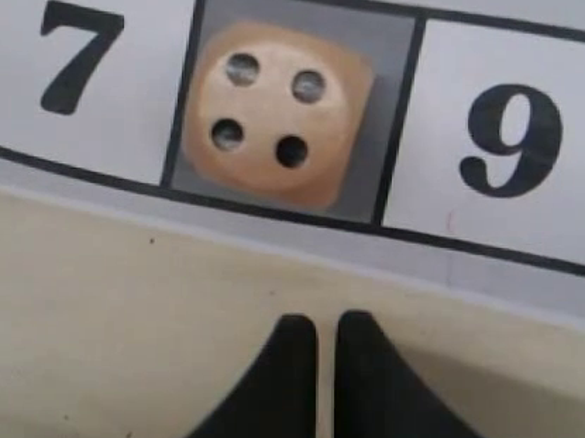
Operator: Calculate the distance from the spot at pixel (471, 410) to the spot at pixel (389, 109). [millimeters] No need to be exact.
Robot: Around 65 millimeters.
Operator: Need depth of the spot at pixel (274, 252) from the camera. [millimeters] No need to be exact.
Robot: Maybe 148 millimeters.
Operator: Depth to the spot at pixel (143, 313), please. [millimeters] No need to be exact.
Robot: About 153 millimeters.
